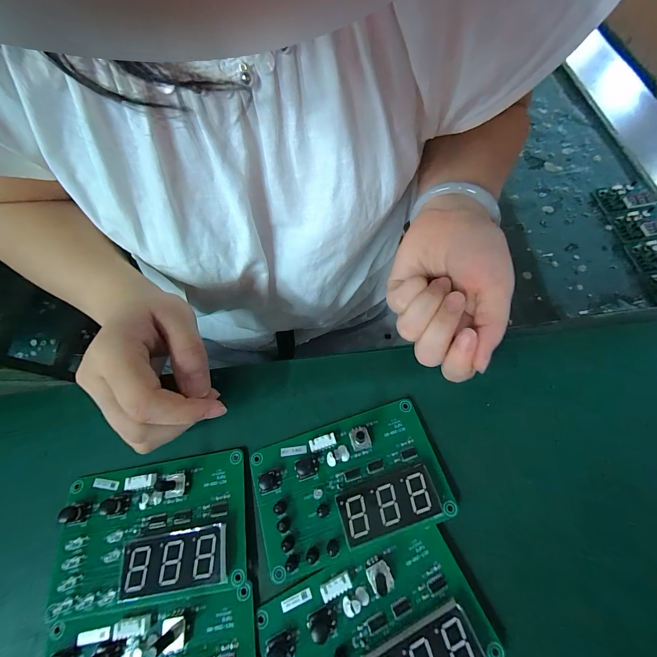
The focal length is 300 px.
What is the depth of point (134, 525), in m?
0.176
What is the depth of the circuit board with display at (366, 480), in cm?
19.2
